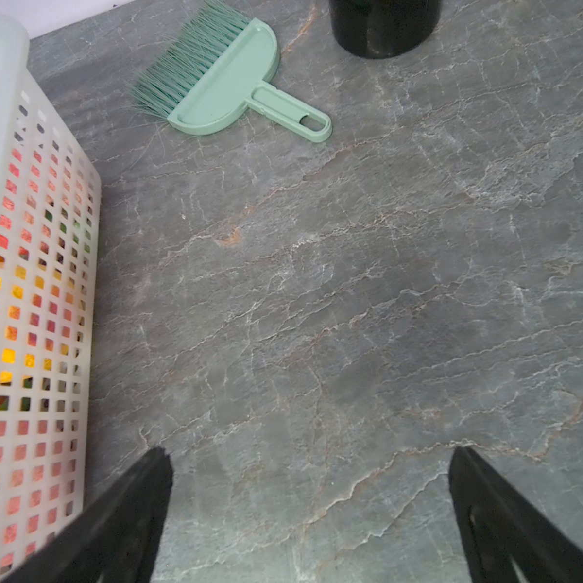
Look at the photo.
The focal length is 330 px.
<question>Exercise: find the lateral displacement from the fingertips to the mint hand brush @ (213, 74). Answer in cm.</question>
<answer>8.6 left</answer>
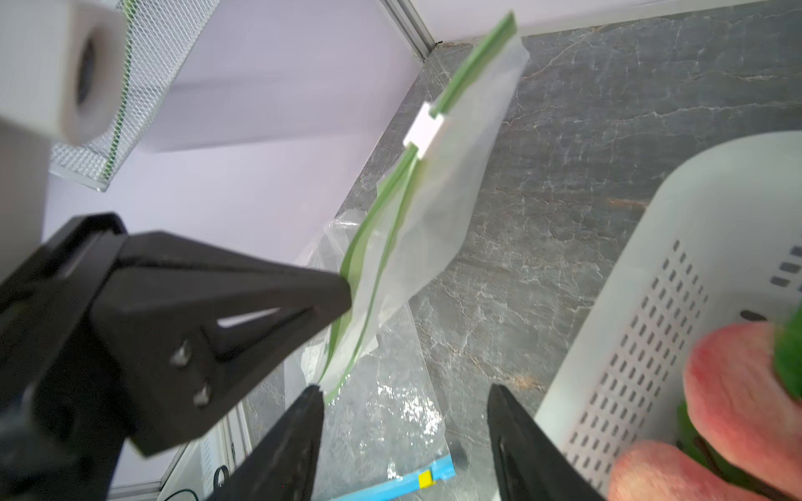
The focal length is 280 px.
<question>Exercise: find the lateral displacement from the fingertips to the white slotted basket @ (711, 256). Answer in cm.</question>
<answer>16.7 right</answer>
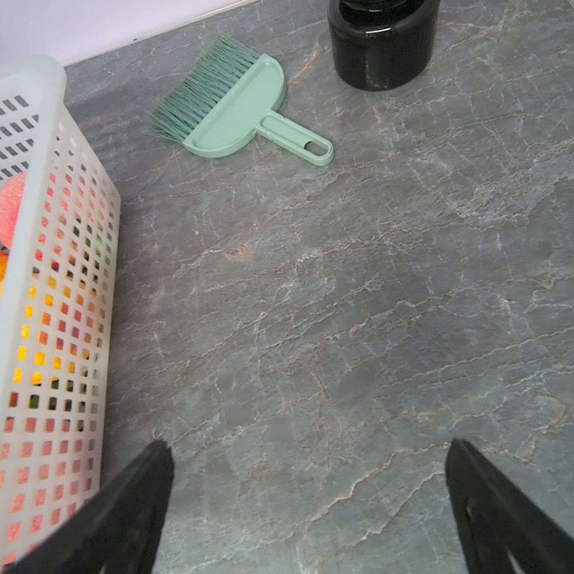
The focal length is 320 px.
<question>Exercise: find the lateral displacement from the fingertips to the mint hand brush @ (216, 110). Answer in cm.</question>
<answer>8.9 left</answer>
